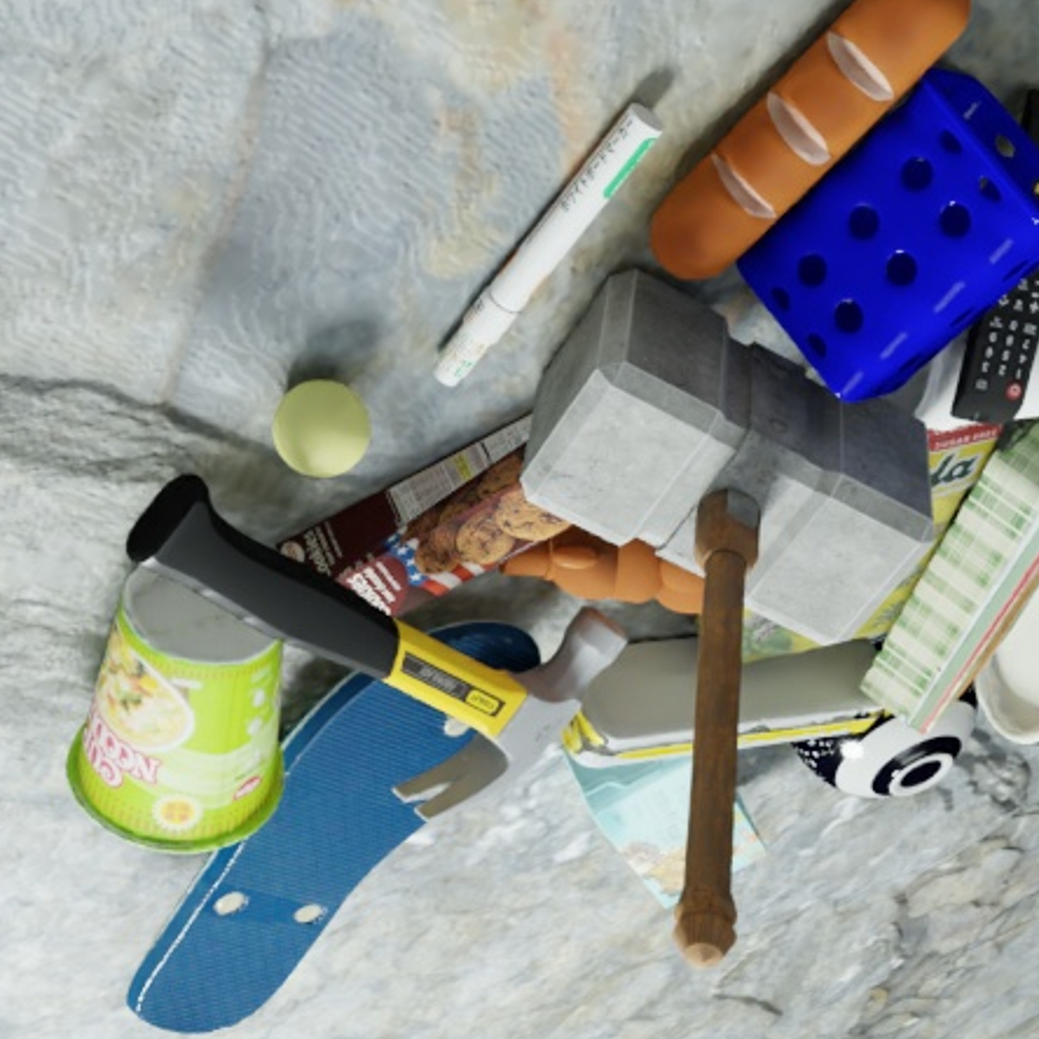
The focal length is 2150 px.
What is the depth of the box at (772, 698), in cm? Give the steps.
Opposite edges: (565, 748), (882, 708)
Actual size: about 17.5 cm
Apparent size = sqrt((882 - 565)^2 + (748 - 708)^2) = 320 px
Distance from the camera = focal length * actual size / apparent size = 2150 * 17.5 / 320 = 117.6 cm
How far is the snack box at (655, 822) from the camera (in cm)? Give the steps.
Opposite edges: (595, 764), (673, 907)
Actual size: about 9.6 cm
Apparent size = sqrt((673 - 595)^2 + (907 - 764)^2) = 163 px
Distance from the camera = focal length * actual size / apparent size = 2150 * 9.6 / 163 = 126.6 cm
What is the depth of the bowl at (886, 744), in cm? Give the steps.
Opposite edges: (797, 757), (975, 720)
Actual size: about 11.0 cm
Apparent size = sqrt((975 - 797)^2 + (757 - 720)^2) = 182 px
Distance from the camera = focal length * actual size / apparent size = 2150 * 11.0 / 182 = 129.9 cm
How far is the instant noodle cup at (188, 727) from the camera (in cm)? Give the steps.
Opposite edges: (167, 573), (167, 851)
Actual size: about 12.3 cm
Apparent size = 851 - 573 = 278 px
Distance from the camera = focal length * actual size / apparent size = 2150 * 12.3 / 278 = 95.1 cm
